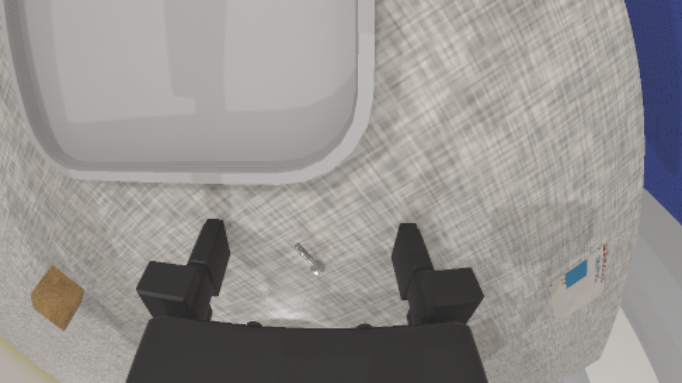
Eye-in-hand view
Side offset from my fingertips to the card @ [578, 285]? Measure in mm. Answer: right: 206 mm
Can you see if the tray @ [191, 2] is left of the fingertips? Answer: yes
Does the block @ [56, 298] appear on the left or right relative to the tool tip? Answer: left
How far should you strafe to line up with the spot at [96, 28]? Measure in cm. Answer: left: 8.6 cm
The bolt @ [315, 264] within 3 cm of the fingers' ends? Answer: yes
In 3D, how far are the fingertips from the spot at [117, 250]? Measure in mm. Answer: 126 mm
